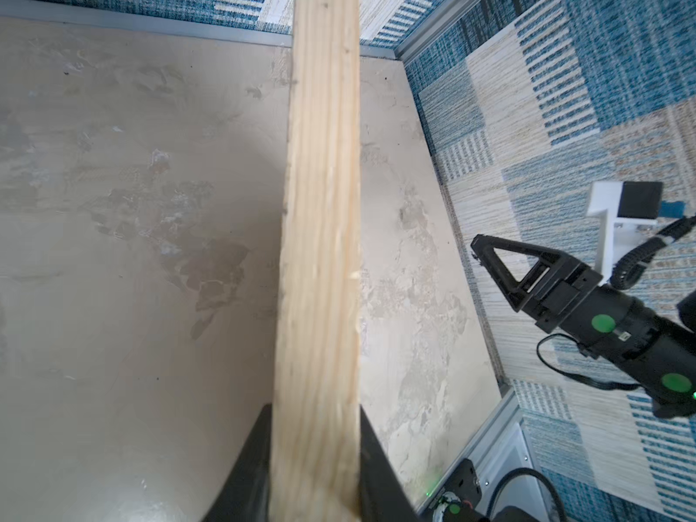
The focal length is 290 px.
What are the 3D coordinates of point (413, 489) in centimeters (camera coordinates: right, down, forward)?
(9.7, 32.7, 47.3)

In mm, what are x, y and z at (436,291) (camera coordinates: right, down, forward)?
(159, 52, 570)

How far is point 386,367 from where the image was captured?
0.469m

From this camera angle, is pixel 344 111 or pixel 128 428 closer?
pixel 344 111

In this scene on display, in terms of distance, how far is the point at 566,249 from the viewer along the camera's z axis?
1.832ft

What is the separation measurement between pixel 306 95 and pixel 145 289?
29.1 centimetres

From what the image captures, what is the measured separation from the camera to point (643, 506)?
591 mm

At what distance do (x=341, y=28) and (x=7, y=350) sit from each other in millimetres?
338

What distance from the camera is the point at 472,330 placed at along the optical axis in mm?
624

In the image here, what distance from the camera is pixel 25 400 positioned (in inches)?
8.54

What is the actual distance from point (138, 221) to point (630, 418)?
31.50 inches

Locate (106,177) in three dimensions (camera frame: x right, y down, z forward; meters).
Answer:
(-0.246, -0.079, 0.268)

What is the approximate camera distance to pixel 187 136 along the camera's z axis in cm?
32.2

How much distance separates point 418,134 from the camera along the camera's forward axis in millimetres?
607

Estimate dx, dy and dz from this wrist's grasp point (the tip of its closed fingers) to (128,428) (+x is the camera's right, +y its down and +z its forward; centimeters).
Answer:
(-19.6, 10.0, 16.3)

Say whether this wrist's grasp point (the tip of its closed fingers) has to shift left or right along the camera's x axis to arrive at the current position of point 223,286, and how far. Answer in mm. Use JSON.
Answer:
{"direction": "left", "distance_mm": 134}

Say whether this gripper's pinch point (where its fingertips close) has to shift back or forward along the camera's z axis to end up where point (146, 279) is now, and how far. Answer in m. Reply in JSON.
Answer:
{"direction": "forward", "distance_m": 0.185}

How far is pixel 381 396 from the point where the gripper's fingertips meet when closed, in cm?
39.3

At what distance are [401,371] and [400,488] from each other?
0.445 metres

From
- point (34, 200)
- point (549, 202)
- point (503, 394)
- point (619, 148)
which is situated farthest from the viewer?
point (503, 394)

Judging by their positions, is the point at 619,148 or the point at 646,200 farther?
the point at 619,148

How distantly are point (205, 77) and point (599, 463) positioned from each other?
902mm

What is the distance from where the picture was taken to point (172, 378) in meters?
0.285

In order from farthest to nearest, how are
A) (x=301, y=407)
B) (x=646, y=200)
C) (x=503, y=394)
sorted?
(x=503, y=394), (x=646, y=200), (x=301, y=407)

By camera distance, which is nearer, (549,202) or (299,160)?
(299,160)

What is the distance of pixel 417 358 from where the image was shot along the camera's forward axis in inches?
20.34

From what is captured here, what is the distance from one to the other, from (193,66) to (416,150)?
1.353 ft
